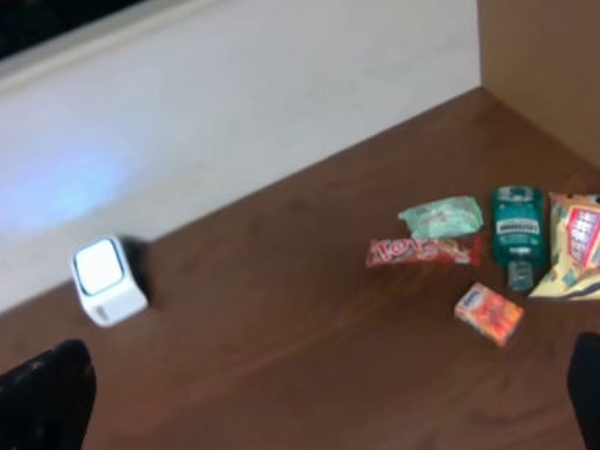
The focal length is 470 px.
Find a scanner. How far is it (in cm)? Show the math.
Position in the image: (107, 282)
Edges: (106, 238), (113, 325)
Span in the image = √((113 − 106)² + (325 − 238)²) = 87 px
True span ≈ 14.4 cm
Distance = focal length × true span ÷ span in the image = 470 × 14.4 ÷ 87 = 77.8 cm
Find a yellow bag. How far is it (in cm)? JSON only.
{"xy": [594, 239], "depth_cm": 59.8}
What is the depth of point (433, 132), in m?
0.895
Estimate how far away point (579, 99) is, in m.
0.721
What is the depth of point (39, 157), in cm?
69.6
